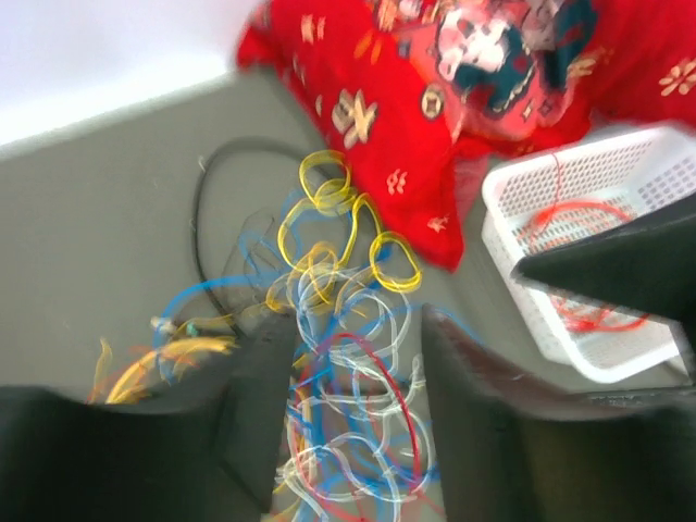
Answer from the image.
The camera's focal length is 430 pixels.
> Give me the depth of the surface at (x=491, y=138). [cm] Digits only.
60.9
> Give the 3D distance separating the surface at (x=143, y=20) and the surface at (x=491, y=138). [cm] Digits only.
47.9
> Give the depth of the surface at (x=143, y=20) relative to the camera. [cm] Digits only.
51.2
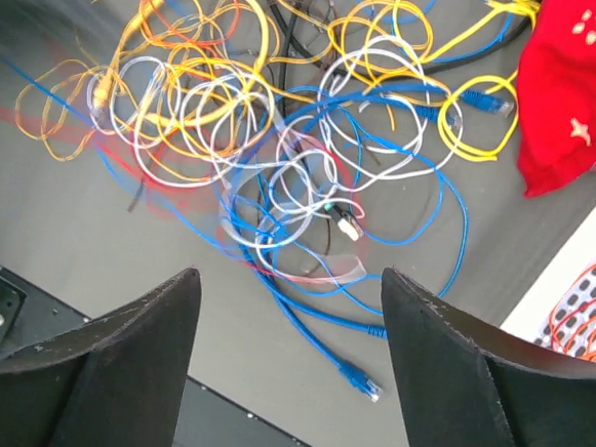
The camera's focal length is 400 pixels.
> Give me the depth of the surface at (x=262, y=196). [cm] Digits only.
39.9
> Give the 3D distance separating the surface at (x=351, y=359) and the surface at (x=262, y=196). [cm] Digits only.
17.7
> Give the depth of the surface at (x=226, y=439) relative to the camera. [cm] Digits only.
38.6
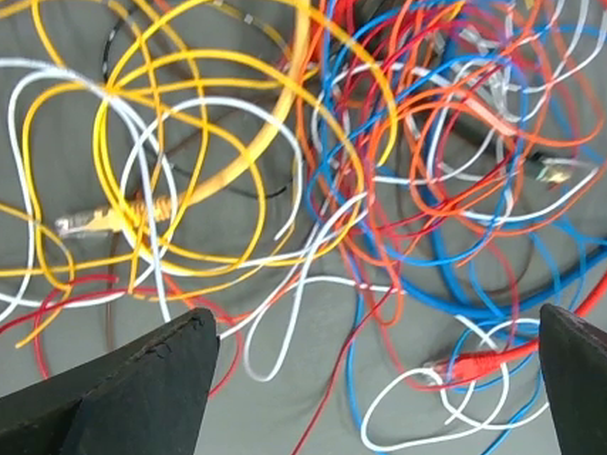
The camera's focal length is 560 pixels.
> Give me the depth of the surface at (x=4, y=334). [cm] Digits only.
23.7
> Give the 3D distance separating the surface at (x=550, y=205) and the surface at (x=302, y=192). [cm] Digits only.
16.2
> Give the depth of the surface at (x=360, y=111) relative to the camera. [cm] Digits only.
26.9
